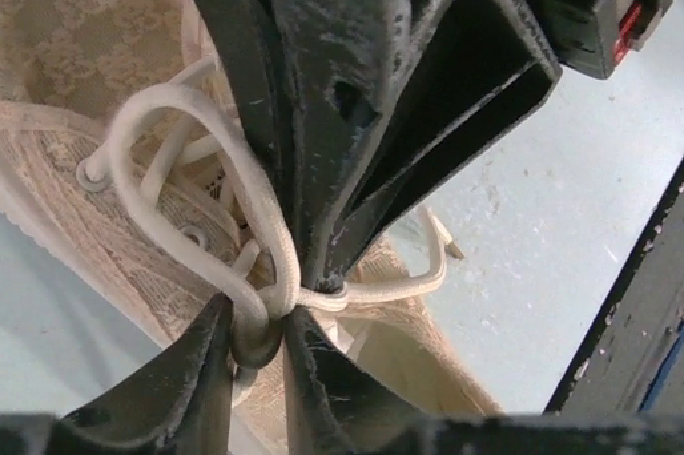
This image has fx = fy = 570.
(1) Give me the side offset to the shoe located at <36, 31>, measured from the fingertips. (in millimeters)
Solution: 58 left
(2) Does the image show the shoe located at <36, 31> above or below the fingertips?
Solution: above
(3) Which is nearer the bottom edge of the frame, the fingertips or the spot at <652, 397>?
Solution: the spot at <652, 397>
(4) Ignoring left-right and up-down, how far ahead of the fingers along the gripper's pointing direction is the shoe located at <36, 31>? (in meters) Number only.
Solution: 0.060
